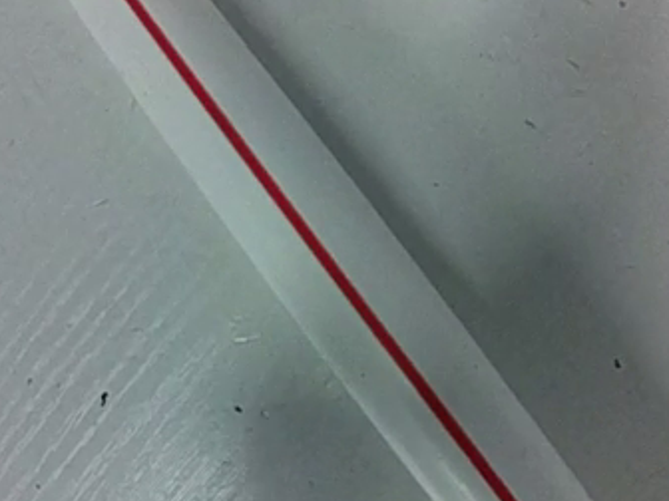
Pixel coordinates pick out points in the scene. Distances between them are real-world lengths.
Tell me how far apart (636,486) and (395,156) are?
0.090m

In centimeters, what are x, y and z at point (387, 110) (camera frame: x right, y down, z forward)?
(1.1, -3.1, 14.7)

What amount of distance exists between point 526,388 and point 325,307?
0.046 m

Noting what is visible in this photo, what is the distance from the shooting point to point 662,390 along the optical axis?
135 mm

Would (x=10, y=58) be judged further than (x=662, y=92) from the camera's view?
Yes

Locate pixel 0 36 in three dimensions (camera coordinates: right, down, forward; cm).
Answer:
(-8.8, -5.7, 16.2)

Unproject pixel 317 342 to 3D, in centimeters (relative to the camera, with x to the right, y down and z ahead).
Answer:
(-0.4, 2.0, 14.5)

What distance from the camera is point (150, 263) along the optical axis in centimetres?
15.1

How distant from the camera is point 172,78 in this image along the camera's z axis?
154 mm

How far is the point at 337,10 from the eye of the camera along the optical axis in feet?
0.494

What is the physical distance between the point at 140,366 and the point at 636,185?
117 millimetres

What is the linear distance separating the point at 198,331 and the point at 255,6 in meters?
0.075

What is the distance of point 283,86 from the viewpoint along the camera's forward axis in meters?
0.151

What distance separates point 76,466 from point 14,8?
0.117 metres

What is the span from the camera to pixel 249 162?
150 mm

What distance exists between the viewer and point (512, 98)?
144 mm

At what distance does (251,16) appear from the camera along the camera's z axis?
0.502ft

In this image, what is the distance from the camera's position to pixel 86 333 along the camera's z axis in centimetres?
15.2

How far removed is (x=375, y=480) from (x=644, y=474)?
0.196 feet
